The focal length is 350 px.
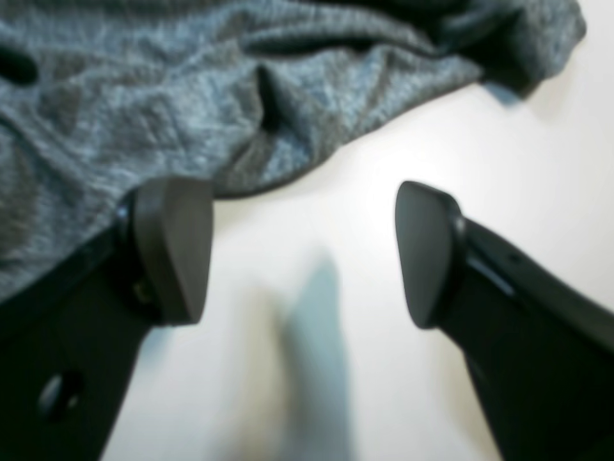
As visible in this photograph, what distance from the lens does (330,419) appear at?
0.119m

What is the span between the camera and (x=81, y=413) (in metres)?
0.063

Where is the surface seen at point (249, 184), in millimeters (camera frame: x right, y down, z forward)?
(-21, -17, 130)

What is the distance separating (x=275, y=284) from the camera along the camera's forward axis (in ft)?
0.415

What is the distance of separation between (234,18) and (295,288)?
109 millimetres

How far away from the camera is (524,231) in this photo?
14.2 centimetres

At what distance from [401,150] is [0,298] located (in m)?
0.155

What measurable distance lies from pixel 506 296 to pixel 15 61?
176 millimetres

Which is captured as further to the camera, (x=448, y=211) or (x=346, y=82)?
(x=346, y=82)

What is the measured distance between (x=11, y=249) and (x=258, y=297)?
0.086 m

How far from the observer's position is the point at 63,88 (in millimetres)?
124

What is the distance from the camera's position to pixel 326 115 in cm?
12.6

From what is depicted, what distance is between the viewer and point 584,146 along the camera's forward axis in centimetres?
15.4

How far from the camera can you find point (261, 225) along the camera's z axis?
0.429ft

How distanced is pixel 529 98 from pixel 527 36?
1.16 inches

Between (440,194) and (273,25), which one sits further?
(273,25)

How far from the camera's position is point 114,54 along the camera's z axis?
0.451ft

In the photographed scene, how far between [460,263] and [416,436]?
8.0 centimetres

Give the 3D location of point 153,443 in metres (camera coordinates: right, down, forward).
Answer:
(-0.049, 0.068, 0.111)

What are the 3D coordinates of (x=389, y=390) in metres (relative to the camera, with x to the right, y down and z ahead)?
(0.029, 0.056, 0.123)

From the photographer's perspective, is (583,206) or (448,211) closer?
(448,211)
